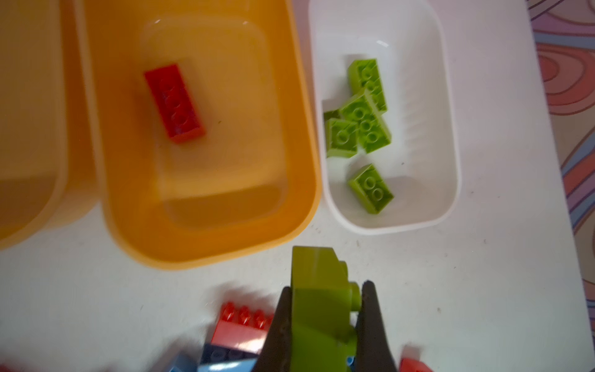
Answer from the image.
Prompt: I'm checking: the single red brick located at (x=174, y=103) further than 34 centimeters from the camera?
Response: nope

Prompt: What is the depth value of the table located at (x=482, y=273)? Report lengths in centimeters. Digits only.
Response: 31.2

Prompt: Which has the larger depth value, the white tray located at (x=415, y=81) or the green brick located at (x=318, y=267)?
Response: white tray

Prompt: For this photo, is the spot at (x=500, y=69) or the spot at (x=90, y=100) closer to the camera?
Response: spot at (x=90, y=100)

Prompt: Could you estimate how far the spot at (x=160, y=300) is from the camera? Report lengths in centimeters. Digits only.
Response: 20.5

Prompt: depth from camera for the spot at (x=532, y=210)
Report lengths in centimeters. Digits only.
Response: 35.0

